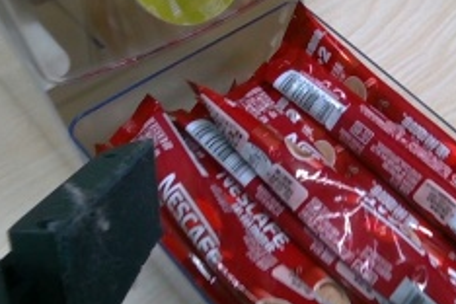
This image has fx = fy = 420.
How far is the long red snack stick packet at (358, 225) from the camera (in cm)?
14.7
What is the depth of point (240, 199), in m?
0.162
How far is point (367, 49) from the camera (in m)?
0.313
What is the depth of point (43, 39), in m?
0.131
